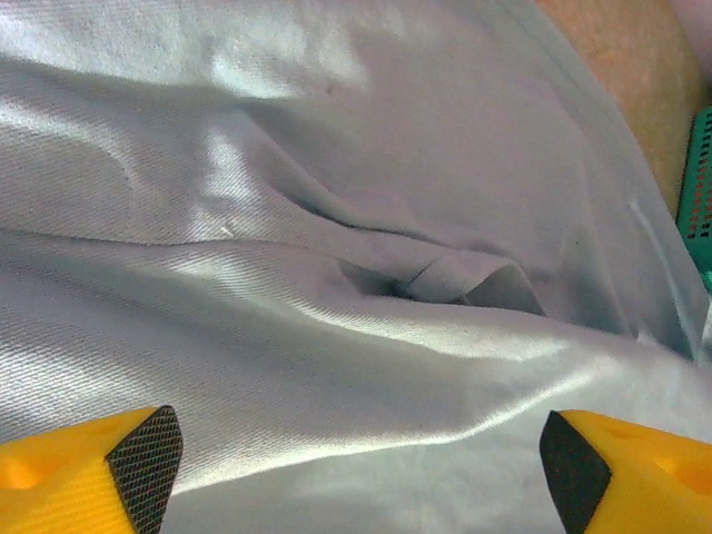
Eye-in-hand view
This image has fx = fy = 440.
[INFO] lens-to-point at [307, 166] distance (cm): 21.9
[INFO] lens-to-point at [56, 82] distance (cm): 15.7
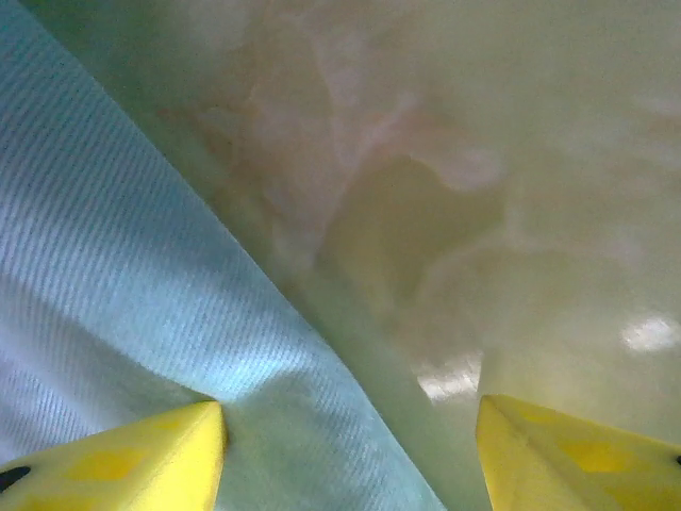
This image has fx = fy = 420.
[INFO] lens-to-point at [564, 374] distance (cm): 8.9
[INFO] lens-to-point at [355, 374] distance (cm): 10.6
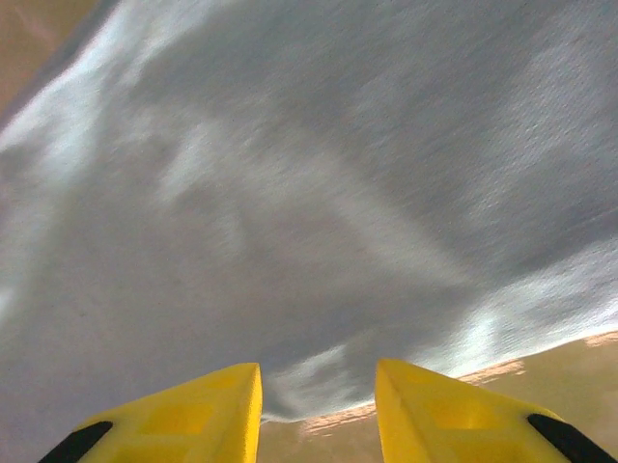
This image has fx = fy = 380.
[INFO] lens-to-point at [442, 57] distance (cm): 14.3
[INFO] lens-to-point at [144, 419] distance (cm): 6.5
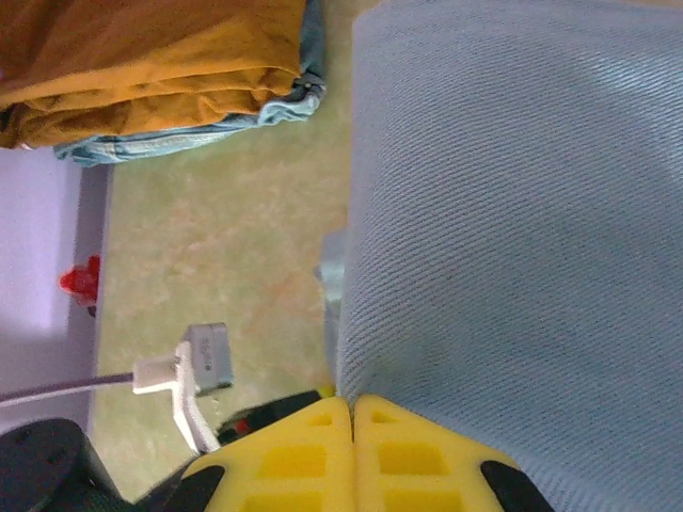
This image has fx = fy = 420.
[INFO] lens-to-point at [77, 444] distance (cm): 17.6
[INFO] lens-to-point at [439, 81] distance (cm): 14.6
